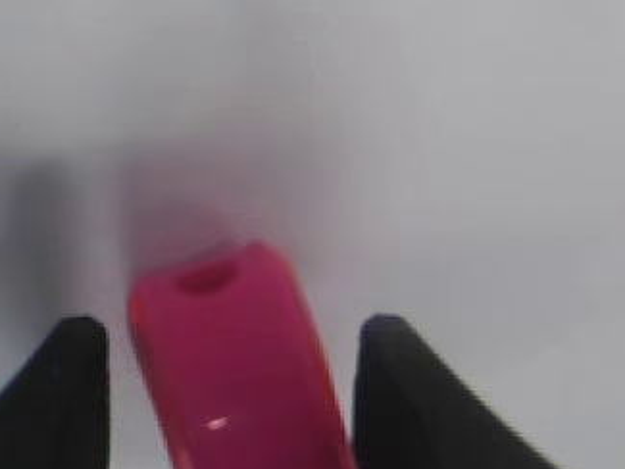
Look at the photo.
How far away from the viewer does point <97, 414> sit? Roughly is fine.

~11 centimetres

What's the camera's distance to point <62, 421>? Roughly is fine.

~9 centimetres

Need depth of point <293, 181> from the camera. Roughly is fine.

~12 centimetres

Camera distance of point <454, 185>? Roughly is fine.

~13 centimetres

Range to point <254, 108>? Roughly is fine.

~12 centimetres

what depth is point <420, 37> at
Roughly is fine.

~12 centimetres

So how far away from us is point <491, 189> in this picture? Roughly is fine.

~13 centimetres

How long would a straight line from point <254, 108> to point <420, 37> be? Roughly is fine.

~2 centimetres

